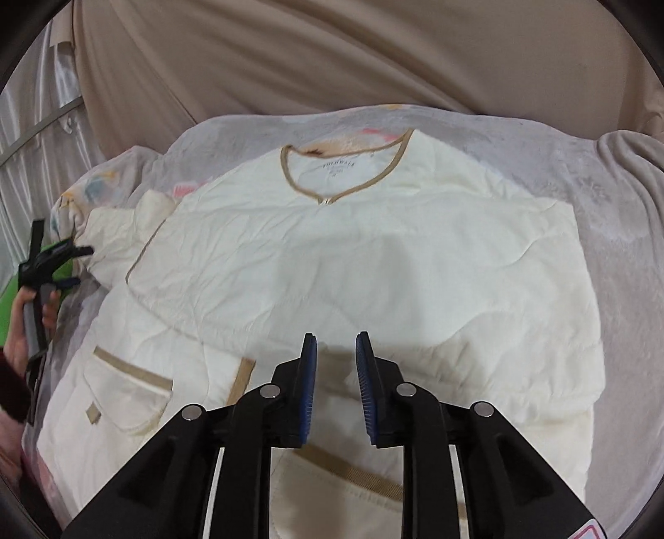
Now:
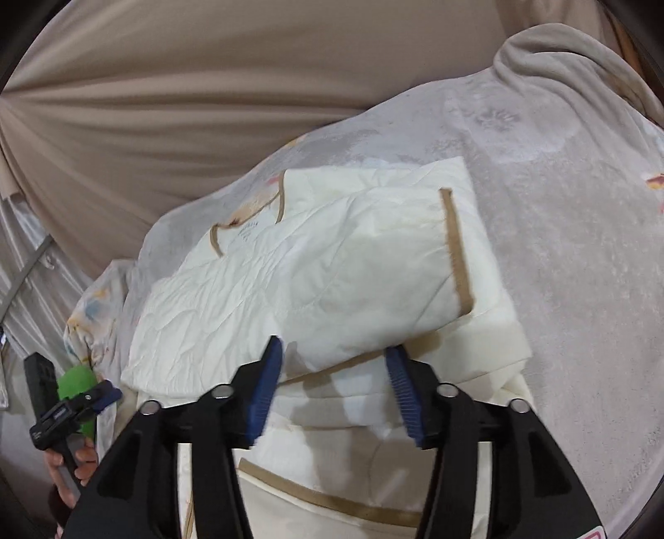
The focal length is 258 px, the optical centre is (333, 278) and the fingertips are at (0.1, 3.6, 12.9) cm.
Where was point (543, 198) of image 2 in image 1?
[615, 275]
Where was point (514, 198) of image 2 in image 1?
[599, 264]
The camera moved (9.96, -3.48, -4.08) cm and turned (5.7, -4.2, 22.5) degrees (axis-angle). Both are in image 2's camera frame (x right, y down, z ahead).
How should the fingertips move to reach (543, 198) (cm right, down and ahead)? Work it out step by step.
In image 1: (615, 275)
Lens distortion: too large to triangulate
Estimated depth ≈ 17.1 cm
Right of the camera ≈ 19.6 cm
Down from the camera ≈ -7.4 cm
From the fingertips = (right, down, depth) − fingertips = (19.6, -7.4, 17.1) − (0.1, 3.6, 12.9) = (19.5, -11.0, 4.2) cm
Between the fingers? no
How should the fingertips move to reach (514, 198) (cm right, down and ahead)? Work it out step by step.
In image 1: (599, 264)
Lens distortion: too large to triangulate
Estimated depth ≈ 18.7 cm
Right of the camera ≈ 16.8 cm
Down from the camera ≈ -7.5 cm
From the fingertips = (right, down, depth) − fingertips = (16.8, -7.5, 18.7) − (0.1, 3.6, 12.9) = (16.7, -11.1, 5.8) cm
Between the fingers? no
